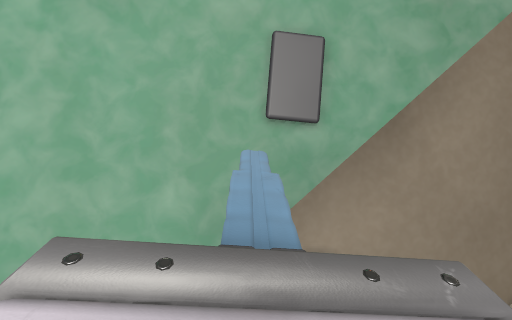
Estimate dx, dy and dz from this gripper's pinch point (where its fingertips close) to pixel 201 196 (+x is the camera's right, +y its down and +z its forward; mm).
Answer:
(-80, 52, 170)

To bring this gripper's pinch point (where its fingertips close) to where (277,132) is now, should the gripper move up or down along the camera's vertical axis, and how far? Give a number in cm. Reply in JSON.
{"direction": "up", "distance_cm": 4.7}

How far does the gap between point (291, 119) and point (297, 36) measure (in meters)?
0.130

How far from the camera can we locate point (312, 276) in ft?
0.226

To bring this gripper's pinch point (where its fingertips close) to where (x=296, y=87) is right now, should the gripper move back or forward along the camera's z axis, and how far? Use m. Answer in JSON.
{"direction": "forward", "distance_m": 0.175}

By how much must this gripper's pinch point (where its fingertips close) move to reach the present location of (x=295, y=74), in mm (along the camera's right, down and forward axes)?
(64, -135, 176)

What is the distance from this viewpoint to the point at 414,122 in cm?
120.1

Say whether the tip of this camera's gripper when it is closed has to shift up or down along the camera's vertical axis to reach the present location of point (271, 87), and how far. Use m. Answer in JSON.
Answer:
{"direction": "up", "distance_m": 0.114}

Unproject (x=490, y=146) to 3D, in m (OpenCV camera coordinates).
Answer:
(1.159, -0.067, 1.227)

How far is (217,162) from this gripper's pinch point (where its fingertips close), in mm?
183

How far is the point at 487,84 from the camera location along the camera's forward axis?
124.1 cm

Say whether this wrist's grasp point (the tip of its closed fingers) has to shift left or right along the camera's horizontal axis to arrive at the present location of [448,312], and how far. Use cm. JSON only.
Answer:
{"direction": "right", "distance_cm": 5.1}

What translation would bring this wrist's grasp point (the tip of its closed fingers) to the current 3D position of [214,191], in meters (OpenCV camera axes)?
(-0.061, 0.045, 0.172)

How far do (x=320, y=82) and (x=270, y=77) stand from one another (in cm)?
7.9

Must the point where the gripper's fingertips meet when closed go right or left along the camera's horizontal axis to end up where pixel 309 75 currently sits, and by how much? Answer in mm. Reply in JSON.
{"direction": "right", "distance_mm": 86}

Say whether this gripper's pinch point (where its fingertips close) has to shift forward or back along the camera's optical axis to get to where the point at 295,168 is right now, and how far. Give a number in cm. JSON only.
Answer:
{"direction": "forward", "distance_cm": 18.3}

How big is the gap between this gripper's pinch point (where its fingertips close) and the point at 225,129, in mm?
190

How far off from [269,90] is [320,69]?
87 mm

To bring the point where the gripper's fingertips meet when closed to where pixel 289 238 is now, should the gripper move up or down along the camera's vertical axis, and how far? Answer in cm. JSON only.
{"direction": "down", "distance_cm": 2.9}

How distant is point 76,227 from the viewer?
36.2 centimetres
